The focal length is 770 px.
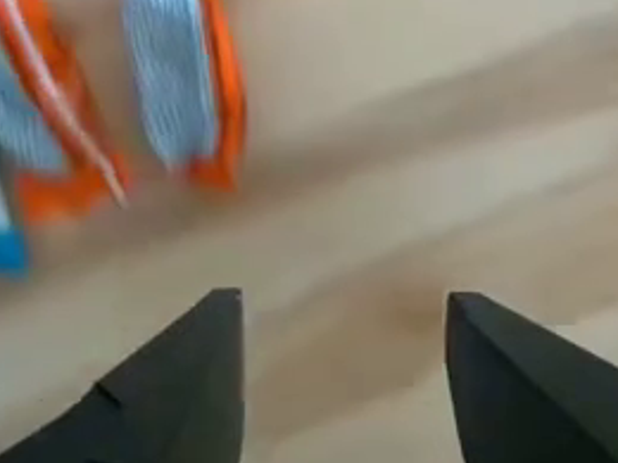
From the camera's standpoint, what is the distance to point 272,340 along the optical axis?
9.52 inches

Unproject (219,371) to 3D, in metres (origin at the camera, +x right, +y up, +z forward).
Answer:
(-0.010, -0.015, 0.084)

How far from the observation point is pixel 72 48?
23.1cm

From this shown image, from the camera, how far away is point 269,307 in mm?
241

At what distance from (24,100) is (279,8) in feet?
0.265

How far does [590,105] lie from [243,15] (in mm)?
112

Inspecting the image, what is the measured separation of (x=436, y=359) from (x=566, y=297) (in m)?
0.045

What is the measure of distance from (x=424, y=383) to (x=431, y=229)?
0.049 metres

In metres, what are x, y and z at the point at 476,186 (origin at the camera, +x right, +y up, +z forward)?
(0.052, 0.014, 0.242)

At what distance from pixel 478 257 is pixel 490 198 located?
0.019m

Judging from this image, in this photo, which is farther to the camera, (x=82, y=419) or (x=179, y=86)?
(x=179, y=86)

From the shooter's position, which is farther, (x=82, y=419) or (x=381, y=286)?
(x=381, y=286)

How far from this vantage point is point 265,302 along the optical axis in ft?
0.790

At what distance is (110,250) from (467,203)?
0.366 ft

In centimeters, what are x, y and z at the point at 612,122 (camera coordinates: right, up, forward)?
(9.4, 3.4, 24.3)

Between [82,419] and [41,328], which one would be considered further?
[41,328]

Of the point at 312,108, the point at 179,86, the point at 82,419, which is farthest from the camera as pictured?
the point at 312,108

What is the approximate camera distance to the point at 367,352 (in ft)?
0.800

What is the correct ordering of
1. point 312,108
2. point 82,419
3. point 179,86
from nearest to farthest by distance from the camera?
point 82,419 → point 179,86 → point 312,108

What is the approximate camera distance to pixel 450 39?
0.238 metres

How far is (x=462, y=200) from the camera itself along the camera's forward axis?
242 mm

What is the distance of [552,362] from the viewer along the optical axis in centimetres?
8.4

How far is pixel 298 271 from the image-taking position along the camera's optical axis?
241mm
